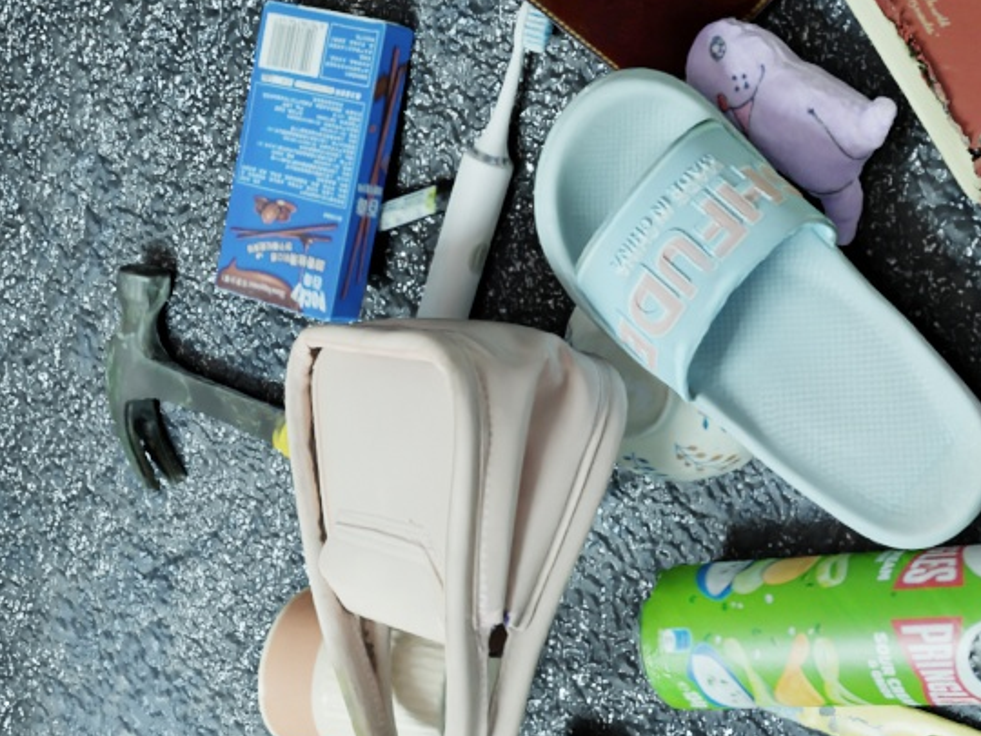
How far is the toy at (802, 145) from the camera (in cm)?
73.3
